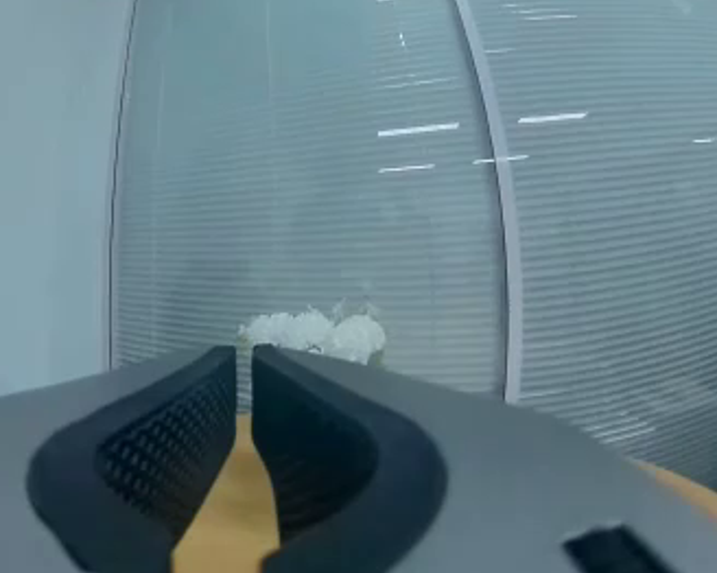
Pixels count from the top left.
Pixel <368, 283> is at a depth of 80.0 cm.
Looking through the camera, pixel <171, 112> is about 76.8 cm away.
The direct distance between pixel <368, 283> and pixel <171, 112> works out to 74.4 cm.
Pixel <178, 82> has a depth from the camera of 75.3 cm.
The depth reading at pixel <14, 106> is 53.4 cm.
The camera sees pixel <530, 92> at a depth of 71.0 cm.
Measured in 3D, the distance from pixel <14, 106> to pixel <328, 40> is 101.5 cm.
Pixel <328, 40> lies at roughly 72.2 cm from the camera.
